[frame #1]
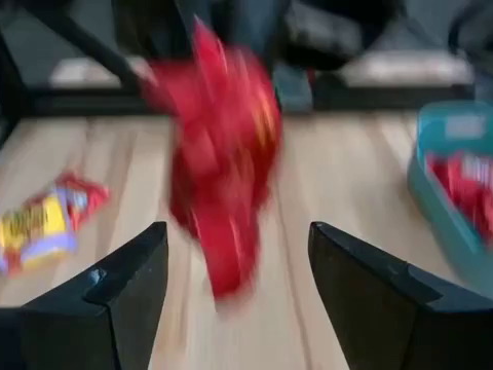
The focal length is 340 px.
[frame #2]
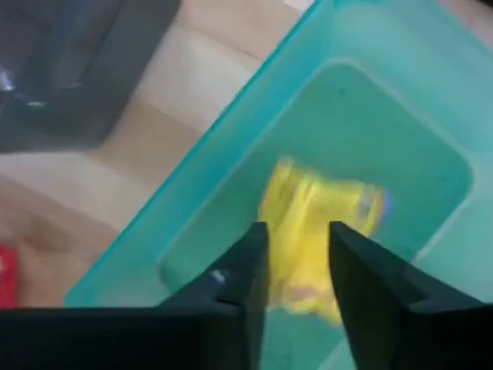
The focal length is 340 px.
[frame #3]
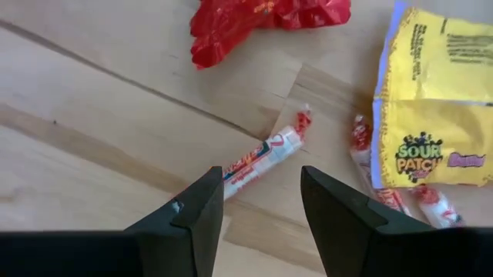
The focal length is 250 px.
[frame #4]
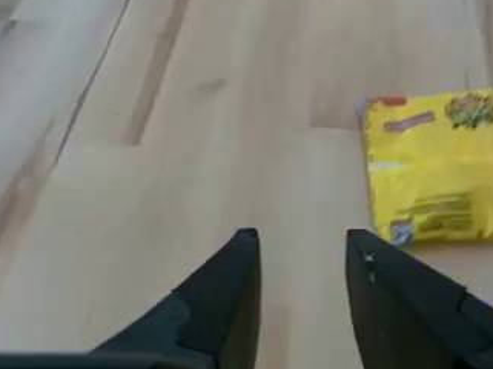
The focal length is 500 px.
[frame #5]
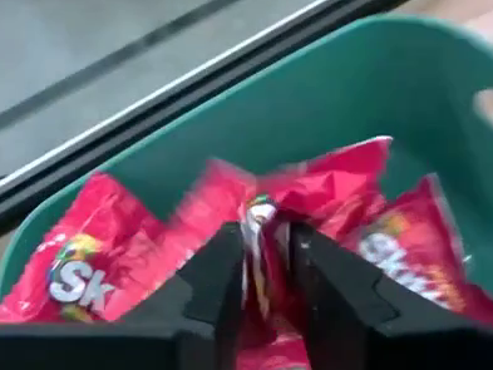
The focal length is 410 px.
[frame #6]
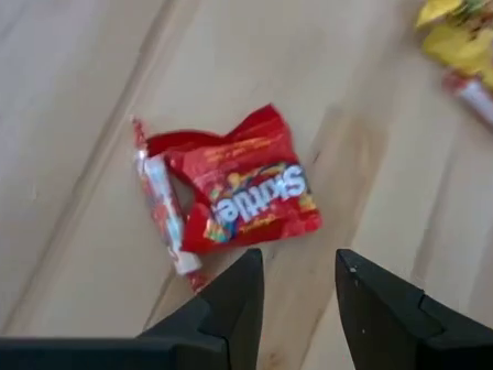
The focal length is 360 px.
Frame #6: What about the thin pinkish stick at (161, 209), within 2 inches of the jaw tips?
No

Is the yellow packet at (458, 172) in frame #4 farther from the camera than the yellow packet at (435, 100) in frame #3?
Yes

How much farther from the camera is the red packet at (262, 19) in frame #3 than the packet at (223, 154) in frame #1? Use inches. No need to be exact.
1 inch

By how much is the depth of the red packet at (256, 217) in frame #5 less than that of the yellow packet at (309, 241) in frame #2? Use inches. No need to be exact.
2 inches

